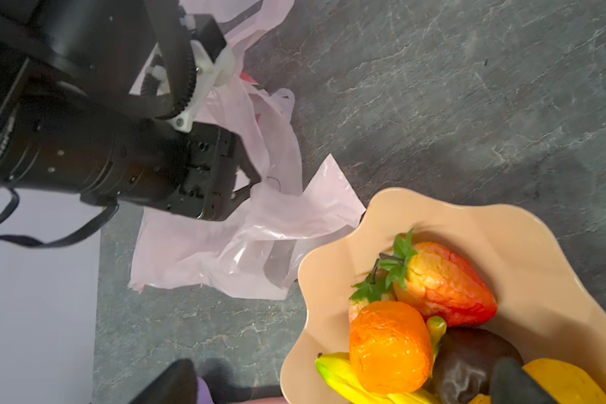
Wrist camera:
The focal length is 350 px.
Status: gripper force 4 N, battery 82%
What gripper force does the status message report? The reported gripper force is 4 N.
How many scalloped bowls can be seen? There is one scalloped bowl.
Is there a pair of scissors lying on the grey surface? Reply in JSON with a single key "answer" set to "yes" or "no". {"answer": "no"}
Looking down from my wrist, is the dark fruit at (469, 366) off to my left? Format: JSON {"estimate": false}
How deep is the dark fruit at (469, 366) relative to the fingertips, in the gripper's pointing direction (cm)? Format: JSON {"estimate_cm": 9.0}
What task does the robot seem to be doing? The robot seems to be moving fruit between a plastic bag and a bowl.
